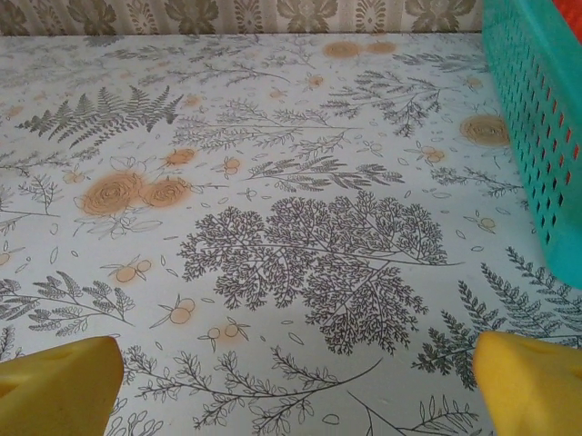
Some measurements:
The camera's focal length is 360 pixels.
- how far away is point [89, 34] from point [336, 336]
Report lengths in cm. Just the number.
= 52
- Along the viewing direction, how far away is point [293, 262] (cm)? Just the number.
= 20
- Would point [170, 360] be farther from the viewpoint than point [142, 280]?
= No
- Depth check: which is nearer the camera, point [346, 236] or point [336, 336]?
= point [336, 336]
